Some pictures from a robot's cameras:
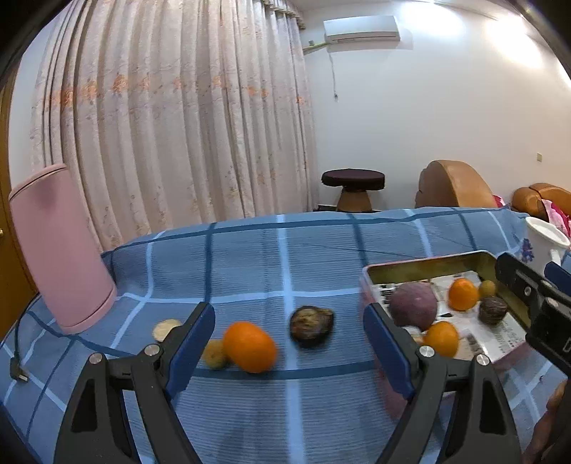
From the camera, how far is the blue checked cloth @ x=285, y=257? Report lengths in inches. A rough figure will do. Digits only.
11
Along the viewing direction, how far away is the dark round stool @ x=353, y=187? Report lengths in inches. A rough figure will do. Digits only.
76
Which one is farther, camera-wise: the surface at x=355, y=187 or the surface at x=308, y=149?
surface at x=308, y=149
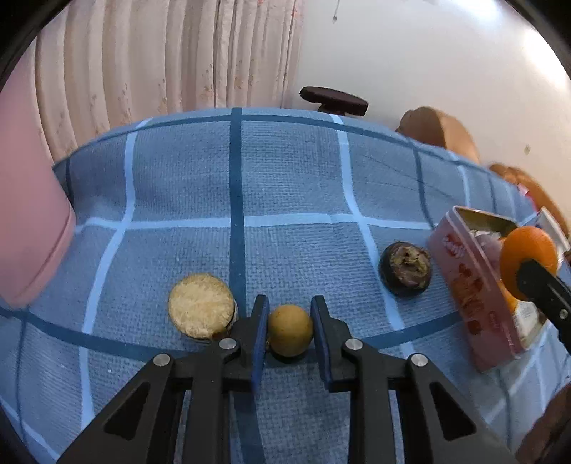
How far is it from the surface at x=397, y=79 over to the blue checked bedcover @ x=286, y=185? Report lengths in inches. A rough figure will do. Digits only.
95
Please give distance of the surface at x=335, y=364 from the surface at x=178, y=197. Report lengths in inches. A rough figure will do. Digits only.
7
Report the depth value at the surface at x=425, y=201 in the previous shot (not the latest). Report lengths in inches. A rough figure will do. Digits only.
62
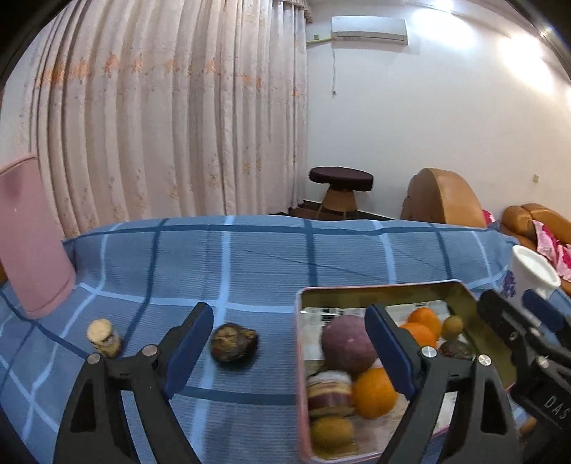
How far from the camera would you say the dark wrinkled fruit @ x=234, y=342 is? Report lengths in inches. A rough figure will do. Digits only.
7
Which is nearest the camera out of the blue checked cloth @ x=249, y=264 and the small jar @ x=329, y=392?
small jar
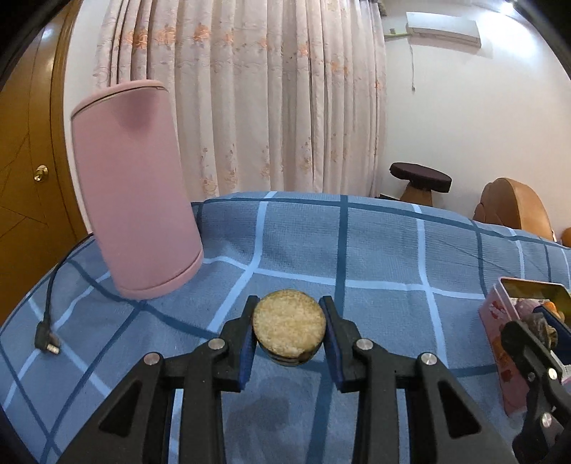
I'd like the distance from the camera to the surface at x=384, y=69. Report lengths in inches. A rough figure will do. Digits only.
62
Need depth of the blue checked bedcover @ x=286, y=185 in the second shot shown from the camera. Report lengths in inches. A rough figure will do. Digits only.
7
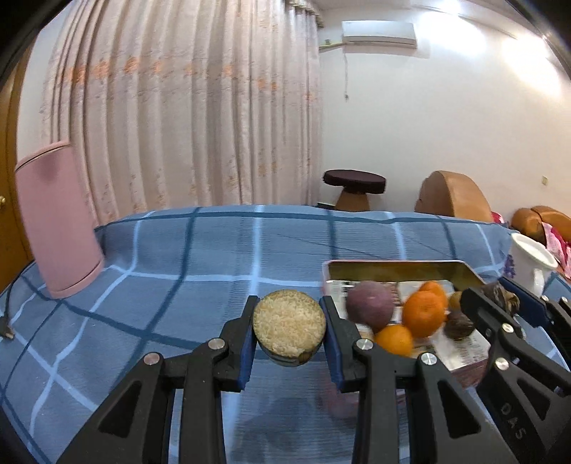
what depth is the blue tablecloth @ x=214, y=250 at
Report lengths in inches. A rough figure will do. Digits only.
12
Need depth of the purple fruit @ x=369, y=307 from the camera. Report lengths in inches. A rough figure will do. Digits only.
7
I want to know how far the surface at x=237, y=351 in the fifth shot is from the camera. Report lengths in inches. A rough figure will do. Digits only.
3
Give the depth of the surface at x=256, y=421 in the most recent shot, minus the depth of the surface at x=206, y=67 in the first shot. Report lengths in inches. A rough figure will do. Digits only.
-31
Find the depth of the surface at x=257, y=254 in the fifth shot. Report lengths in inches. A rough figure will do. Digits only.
12
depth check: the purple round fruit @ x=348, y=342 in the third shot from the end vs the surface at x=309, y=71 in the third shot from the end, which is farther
surface at x=309, y=71 in the third shot from the end
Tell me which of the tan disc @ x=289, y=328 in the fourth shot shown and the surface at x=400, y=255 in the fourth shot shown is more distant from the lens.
surface at x=400, y=255 in the fourth shot shown
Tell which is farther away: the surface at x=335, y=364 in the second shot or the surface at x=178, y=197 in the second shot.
surface at x=178, y=197 in the second shot
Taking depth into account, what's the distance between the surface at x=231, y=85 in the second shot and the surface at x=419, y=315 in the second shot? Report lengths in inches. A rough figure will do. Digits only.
59
